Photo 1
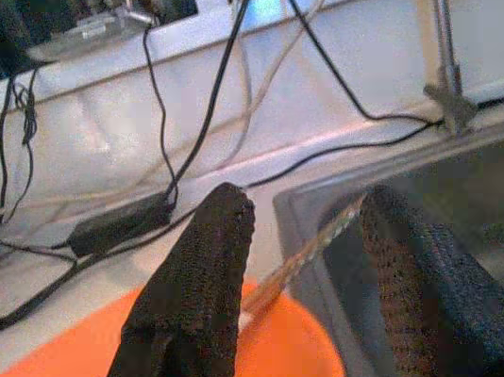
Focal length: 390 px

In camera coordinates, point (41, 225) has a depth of 57 centimeters.
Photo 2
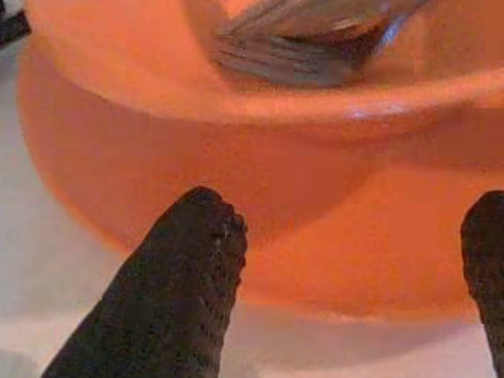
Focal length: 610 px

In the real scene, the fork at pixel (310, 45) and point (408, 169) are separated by 6 centimeters, point to point.
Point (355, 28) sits 20 centimeters from the camera.
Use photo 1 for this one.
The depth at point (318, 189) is 48 centimeters.
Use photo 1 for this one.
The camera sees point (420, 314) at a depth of 7 centimeters.
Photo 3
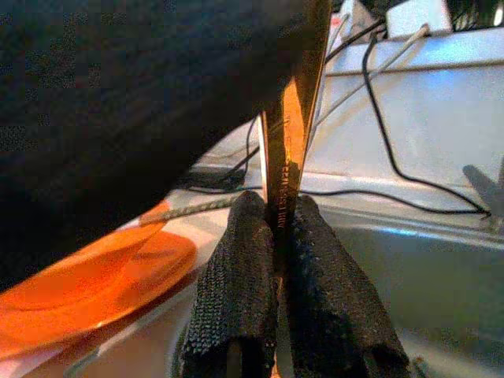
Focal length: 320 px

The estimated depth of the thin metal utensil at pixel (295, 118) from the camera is 8 centimeters.
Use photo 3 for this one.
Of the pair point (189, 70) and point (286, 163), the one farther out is point (286, 163).
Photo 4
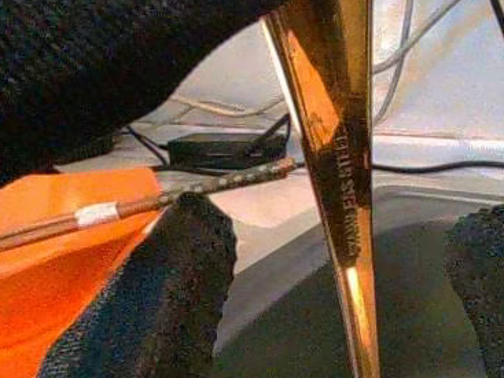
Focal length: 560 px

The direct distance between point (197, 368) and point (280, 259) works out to 31 centimeters.
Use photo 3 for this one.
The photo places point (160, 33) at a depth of 4 centimeters.
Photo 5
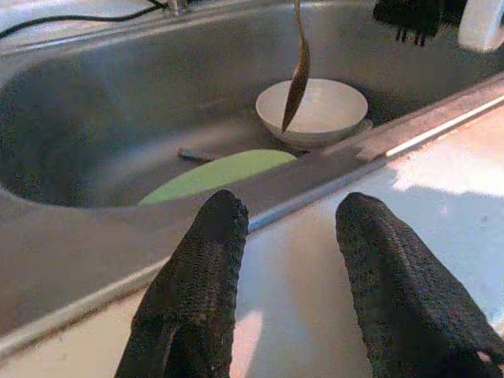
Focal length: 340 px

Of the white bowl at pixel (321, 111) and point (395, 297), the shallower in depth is point (395, 297).
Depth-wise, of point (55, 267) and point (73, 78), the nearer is point (55, 267).
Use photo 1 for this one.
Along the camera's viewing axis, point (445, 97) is 44 centimeters out.
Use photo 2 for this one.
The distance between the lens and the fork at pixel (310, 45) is 20 centimeters.
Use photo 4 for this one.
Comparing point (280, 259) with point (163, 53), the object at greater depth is point (280, 259).
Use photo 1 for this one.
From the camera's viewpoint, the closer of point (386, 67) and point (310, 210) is point (310, 210).
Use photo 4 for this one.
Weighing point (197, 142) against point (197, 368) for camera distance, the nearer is point (197, 368).
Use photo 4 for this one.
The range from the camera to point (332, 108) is 8 centimeters.
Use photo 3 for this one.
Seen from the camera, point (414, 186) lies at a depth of 47 centimeters.
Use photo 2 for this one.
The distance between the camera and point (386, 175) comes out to 17 centimeters.
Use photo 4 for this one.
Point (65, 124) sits 6 centimeters from the camera.
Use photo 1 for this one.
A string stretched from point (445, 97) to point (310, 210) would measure 21 centimeters.
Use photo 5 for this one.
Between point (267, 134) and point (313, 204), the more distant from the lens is point (267, 134).
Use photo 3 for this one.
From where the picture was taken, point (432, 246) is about 39 centimeters away.
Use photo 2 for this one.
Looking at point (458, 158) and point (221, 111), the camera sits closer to point (221, 111).
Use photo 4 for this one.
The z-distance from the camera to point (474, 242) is 9 centimeters.
